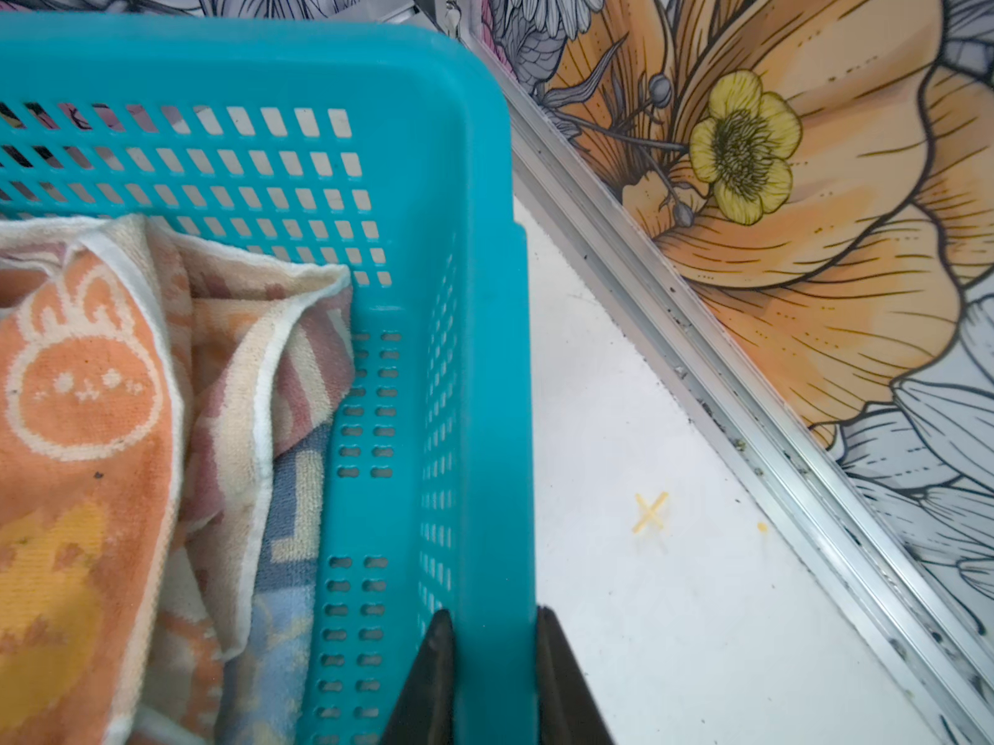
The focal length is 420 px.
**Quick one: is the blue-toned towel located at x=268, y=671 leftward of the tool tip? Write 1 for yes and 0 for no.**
1

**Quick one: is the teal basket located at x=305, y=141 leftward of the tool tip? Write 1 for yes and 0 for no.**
1

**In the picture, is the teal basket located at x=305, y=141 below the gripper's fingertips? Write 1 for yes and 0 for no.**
0

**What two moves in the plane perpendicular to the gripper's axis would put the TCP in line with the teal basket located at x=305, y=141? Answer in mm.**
59 millimetres left, 95 millimetres up

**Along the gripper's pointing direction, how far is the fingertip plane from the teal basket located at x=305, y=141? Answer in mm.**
93 millimetres

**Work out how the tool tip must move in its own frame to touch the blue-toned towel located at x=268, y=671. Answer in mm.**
85 millimetres left, 72 millimetres down, 37 millimetres forward

